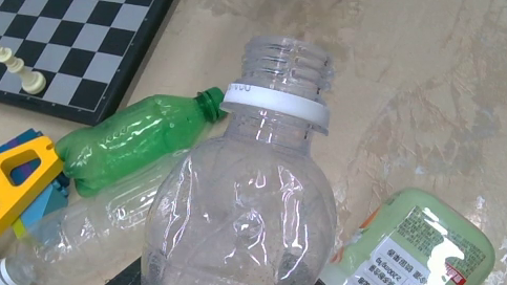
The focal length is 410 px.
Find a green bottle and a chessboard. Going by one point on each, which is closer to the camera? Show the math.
Green bottle: at (161, 126), depth: about 36.4 cm
Chessboard: at (82, 16), depth: about 47.6 cm
Compare the depths: 36.4 < 47.6
Closer: green bottle
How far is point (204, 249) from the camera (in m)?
0.101
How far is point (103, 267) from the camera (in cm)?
36.2
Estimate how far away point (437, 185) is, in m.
0.344
